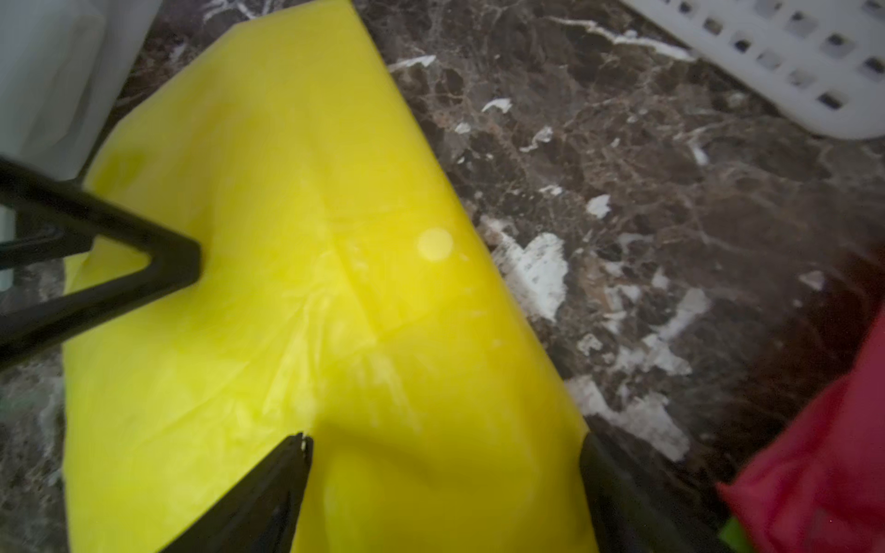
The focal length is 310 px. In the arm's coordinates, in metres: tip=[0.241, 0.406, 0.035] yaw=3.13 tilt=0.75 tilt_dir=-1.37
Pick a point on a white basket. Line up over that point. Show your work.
White basket: pixel (803, 50)
Going straight down, the gripper lands at: (440, 453)
Offset right in the picture ≈ 0.113 m
Offset up in the picture ≈ 0.110 m
Picture right, in the arm's axes = (cos(yaw), sin(yaw)) = (cos(3.13), sin(3.13)) = (-1.000, 0.012)
Picture up, in the arm's axes = (-sin(yaw), cos(yaw)) = (-0.012, -1.000)
Move = offset right × picture right + offset up × picture up = 0.113 × (-1.000, 0.012) + 0.110 × (-0.012, -1.000) = (-0.114, -0.109) m
New position = tip + move = (0.241, 0.406) + (-0.114, -0.109) = (0.127, 0.297) m
Distance to move = √((-0.114)² + (-0.109)²) = 0.158 m
Already lined up (within 0.02 m)? 0.158 ≥ 0.02, so no
